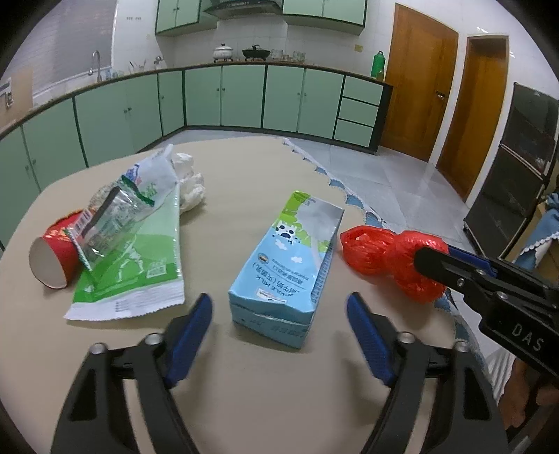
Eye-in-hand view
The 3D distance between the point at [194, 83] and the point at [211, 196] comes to 2312mm.
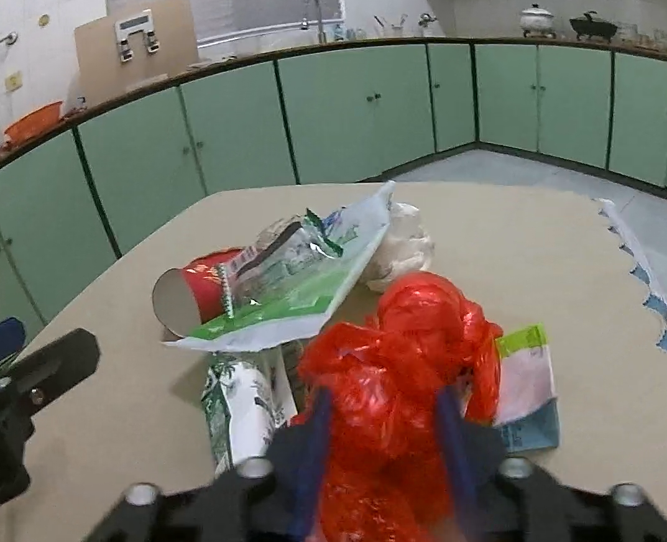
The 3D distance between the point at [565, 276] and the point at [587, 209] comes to 131mm.
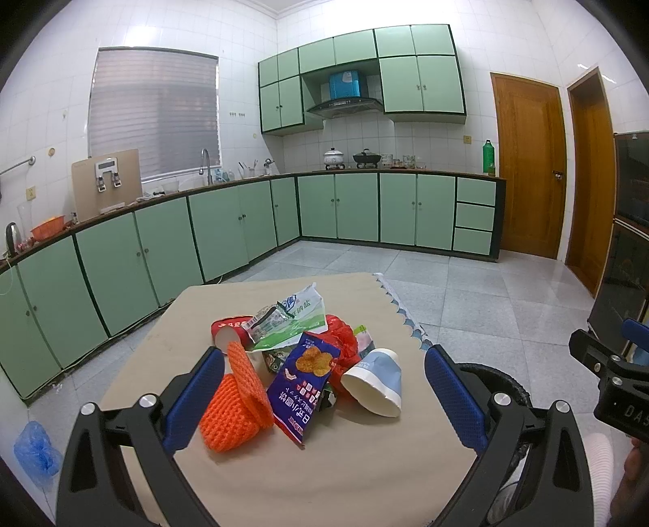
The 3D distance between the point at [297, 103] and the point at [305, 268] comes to 1855mm.
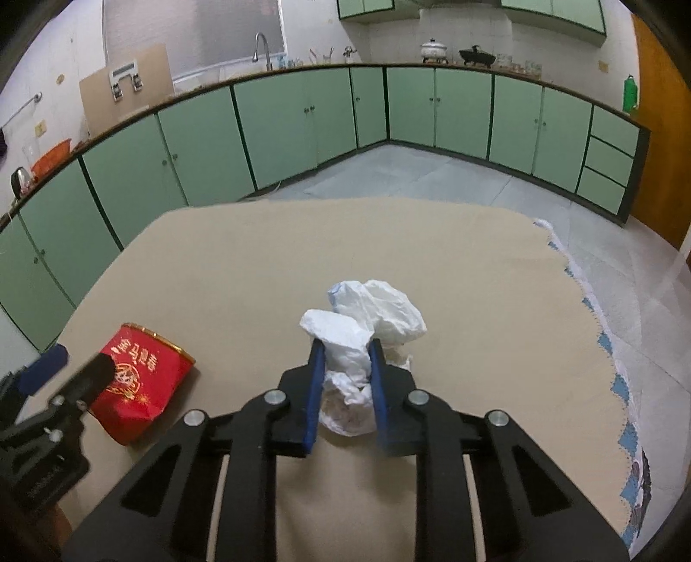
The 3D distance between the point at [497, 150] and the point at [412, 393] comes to 2047mm.
